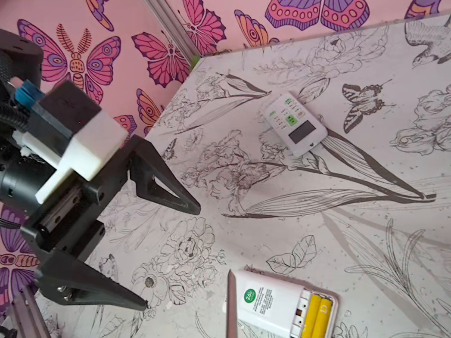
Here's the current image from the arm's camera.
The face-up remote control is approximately five centimetres in width.
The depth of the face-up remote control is forty-five centimetres.
